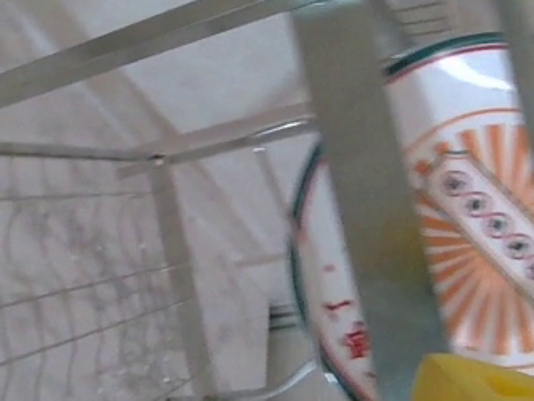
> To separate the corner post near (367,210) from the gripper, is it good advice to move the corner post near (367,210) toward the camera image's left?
No
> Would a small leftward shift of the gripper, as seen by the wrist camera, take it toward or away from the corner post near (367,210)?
Away from
